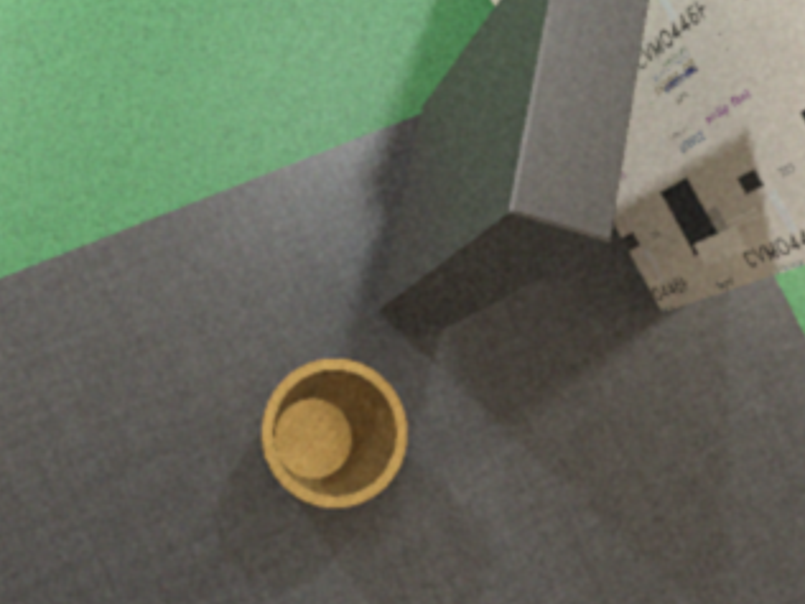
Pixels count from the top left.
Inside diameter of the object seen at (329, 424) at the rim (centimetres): 3.9
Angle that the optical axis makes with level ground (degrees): 71
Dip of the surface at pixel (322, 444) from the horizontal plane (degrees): 0
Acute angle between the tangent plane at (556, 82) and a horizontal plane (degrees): 0
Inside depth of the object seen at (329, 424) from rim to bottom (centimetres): 4.1
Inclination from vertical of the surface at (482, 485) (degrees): 90
